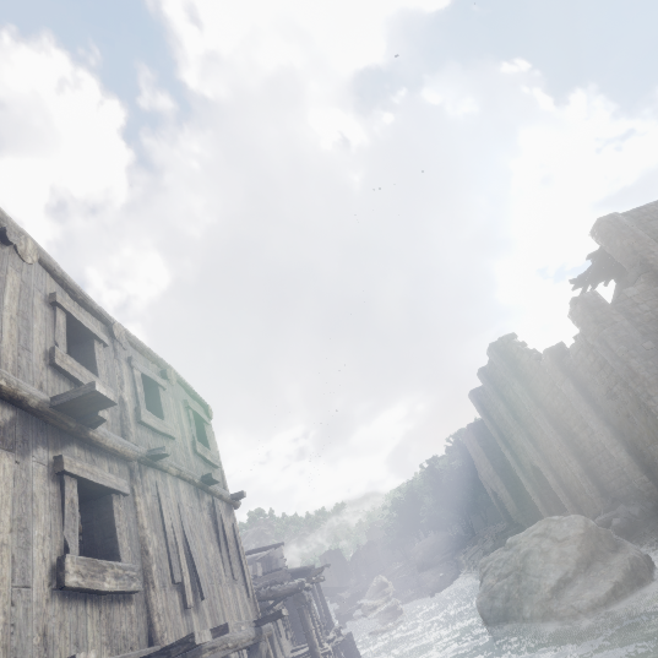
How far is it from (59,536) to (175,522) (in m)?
2.71

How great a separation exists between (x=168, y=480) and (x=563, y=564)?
1534 centimetres

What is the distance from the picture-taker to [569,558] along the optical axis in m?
14.6

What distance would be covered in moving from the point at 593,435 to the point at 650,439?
4206 mm

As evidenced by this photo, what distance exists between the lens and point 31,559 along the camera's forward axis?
3869 mm

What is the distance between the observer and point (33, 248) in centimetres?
618

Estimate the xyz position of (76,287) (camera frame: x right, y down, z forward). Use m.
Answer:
(-4.34, -0.73, 7.07)

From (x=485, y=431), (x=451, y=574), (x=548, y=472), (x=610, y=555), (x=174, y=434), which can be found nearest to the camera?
(x=174, y=434)

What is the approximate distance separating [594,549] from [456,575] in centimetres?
3322

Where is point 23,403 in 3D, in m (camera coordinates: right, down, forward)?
(-3.33, 0.82, 4.55)

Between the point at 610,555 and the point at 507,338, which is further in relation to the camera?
the point at 507,338

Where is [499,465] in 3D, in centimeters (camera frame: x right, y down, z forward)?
(1712, 1356, 3839)

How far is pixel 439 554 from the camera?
5663 cm

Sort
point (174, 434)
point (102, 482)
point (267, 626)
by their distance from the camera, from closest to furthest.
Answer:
point (102, 482), point (174, 434), point (267, 626)

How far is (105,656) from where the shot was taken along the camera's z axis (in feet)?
14.0

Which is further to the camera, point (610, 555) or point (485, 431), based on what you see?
point (485, 431)

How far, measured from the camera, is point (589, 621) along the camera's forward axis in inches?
491

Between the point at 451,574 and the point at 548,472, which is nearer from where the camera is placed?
the point at 548,472

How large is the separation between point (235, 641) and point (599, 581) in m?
13.0

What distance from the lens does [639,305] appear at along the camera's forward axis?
18.0 m

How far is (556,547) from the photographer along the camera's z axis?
50.5ft

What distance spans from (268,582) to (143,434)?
18.2 m

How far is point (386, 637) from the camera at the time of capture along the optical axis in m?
30.9
